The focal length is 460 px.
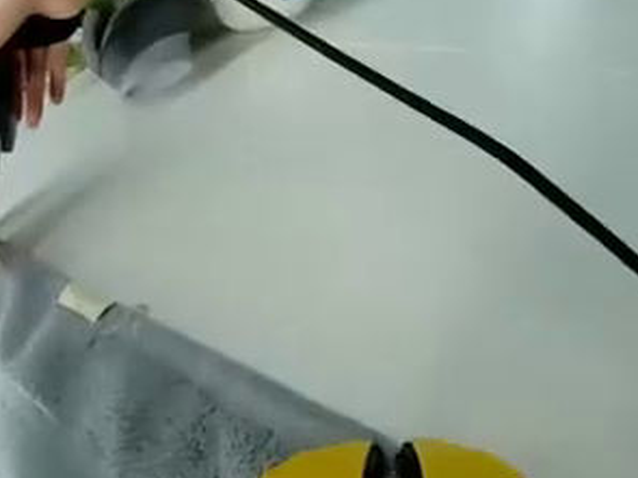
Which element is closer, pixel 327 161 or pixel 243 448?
pixel 243 448

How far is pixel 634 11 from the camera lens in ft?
1.056

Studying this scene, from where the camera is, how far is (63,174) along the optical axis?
0.997 ft

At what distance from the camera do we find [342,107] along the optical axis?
26.5cm

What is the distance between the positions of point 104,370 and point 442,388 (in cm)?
12.8

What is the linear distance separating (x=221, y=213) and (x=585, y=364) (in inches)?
6.58

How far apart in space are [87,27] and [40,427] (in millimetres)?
432

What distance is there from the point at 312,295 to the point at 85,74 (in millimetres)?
510

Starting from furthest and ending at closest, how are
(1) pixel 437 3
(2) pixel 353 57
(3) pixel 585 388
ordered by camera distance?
1. (1) pixel 437 3
2. (2) pixel 353 57
3. (3) pixel 585 388

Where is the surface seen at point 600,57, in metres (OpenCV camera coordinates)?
(0.191, -0.130, 0.258)

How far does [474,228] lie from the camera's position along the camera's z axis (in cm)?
17.1

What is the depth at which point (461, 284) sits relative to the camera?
15.3 cm

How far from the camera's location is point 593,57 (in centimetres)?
26.0

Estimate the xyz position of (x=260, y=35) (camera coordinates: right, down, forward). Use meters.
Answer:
(-0.064, -0.196, 0.416)

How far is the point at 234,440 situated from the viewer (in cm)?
13.2

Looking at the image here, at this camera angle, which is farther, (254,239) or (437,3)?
(437,3)

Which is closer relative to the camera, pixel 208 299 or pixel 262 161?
pixel 208 299

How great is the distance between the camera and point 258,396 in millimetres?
141

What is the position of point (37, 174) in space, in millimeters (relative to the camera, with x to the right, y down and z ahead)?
(-234, -50, 322)

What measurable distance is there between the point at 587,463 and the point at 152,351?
0.499 feet

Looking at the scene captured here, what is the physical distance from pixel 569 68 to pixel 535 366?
22.2 cm

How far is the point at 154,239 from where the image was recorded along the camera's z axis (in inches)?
8.46

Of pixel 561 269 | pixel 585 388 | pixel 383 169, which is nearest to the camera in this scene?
pixel 585 388
